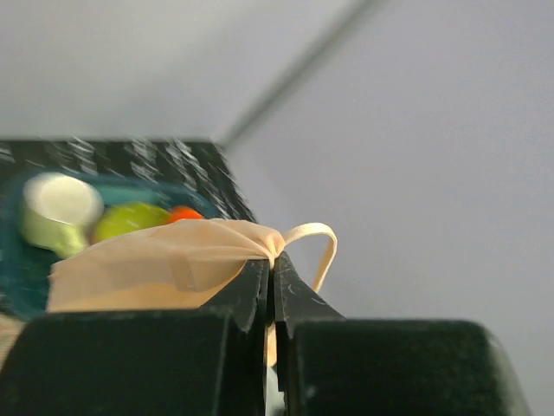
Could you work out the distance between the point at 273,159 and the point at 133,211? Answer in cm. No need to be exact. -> 42 cm
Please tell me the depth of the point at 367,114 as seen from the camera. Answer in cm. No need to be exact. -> 76 cm
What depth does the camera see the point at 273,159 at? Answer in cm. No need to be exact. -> 93 cm
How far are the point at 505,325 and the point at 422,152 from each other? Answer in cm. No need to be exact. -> 39 cm
